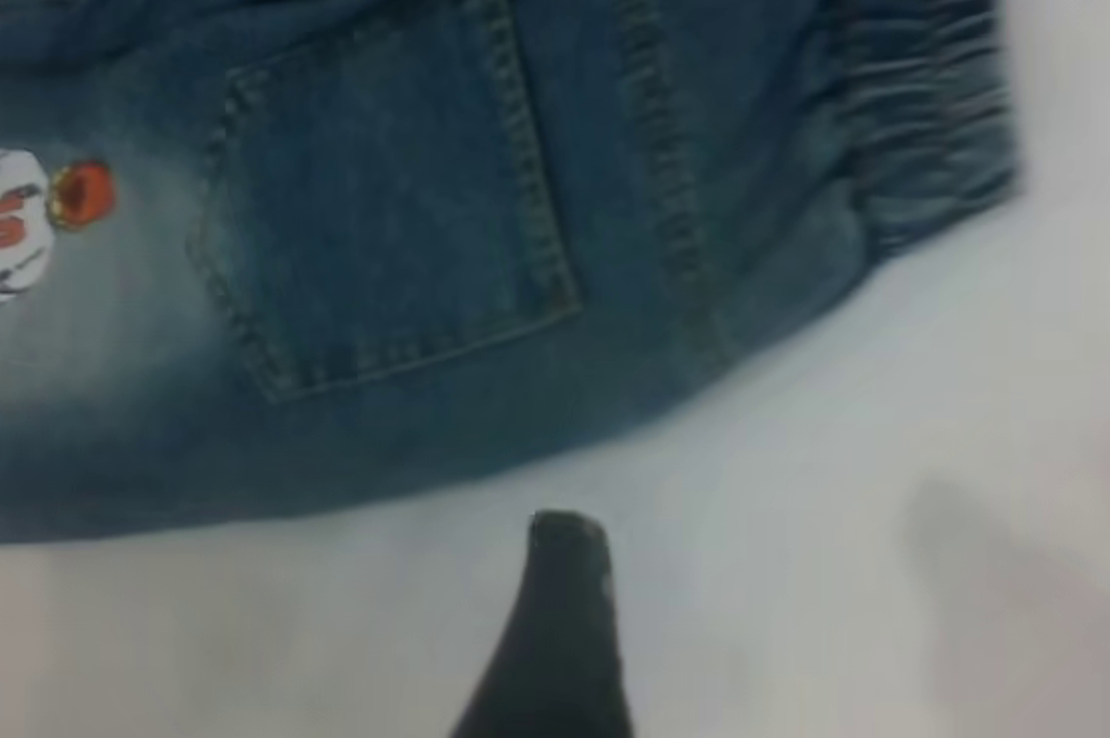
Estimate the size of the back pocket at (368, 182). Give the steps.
Real span ≈ 11.8 cm
Opposite edges: (323, 41), (427, 364)
Span in pixels = √((427 - 323)² + (364 - 41)²) = 339 px
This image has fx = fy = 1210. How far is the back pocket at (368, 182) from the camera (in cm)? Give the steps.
Depth = focal length · real span / span in pixels = 1210 · 11.8 / 339 = 42.1 cm
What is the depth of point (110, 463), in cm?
43.5
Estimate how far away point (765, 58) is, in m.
0.353
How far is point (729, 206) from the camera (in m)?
0.352
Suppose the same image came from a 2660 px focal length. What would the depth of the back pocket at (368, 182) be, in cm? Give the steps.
Depth = focal length · real span / span in pixels = 2660 · 11.8 / 339 = 92.6 cm
